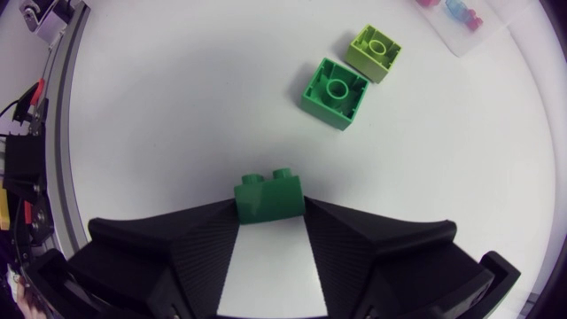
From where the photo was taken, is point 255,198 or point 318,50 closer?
point 255,198

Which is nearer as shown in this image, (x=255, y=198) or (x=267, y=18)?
(x=255, y=198)

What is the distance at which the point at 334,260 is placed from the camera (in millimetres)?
78

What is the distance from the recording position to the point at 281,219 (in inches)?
4.61

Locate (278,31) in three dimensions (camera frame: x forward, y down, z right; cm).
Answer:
(14.4, -9.6, 0.3)

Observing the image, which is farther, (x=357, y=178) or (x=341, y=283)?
(x=357, y=178)

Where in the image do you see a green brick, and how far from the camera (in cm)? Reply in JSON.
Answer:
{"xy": [268, 197], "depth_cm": 11.8}

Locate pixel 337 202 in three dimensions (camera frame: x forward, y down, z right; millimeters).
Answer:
(119, 33, 38)

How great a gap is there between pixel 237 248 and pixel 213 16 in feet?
0.636

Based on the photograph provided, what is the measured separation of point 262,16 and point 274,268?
0.195 meters

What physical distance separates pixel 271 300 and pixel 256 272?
2.5cm

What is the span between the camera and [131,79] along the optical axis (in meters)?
0.145

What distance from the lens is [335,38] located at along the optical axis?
0.460 ft

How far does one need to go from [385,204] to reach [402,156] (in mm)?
36

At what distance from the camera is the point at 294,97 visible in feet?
0.434

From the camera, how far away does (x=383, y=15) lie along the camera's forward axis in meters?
0.145

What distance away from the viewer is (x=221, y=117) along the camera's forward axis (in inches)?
5.21

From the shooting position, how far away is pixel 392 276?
0.135 feet
